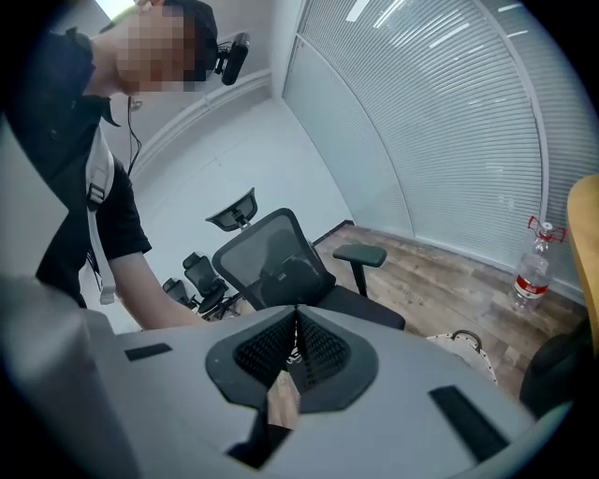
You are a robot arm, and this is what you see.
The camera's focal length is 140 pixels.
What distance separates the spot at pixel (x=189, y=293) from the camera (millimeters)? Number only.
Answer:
2076
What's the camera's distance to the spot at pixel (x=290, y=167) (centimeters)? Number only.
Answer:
206.4
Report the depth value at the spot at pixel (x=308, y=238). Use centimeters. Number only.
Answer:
240.8
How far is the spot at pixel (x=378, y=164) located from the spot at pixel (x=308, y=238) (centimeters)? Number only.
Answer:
155.5
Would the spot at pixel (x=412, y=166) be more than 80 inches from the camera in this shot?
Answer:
nope
